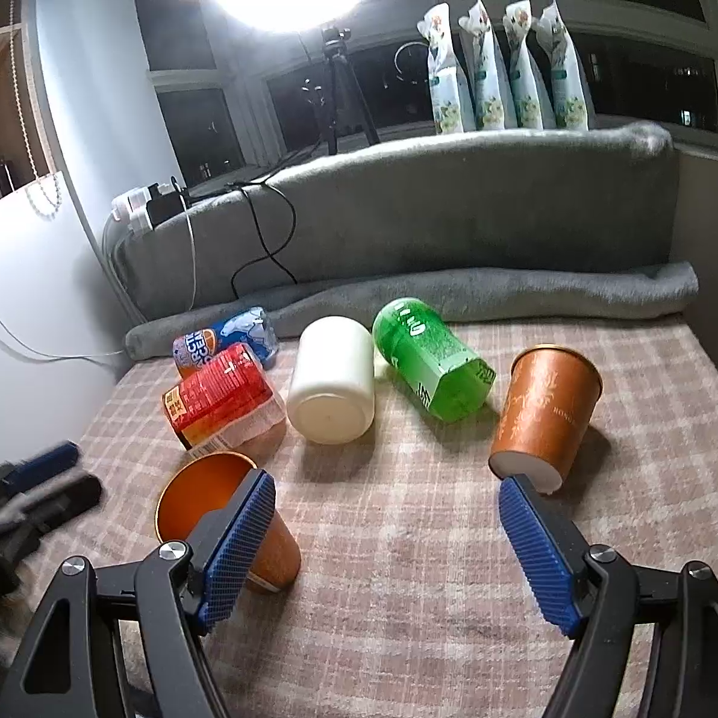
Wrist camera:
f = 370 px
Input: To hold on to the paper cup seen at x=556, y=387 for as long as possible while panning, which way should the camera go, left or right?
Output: right
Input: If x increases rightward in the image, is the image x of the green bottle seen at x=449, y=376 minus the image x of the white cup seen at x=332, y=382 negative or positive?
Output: positive
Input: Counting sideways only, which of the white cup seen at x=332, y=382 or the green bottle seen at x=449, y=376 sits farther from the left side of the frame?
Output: the green bottle
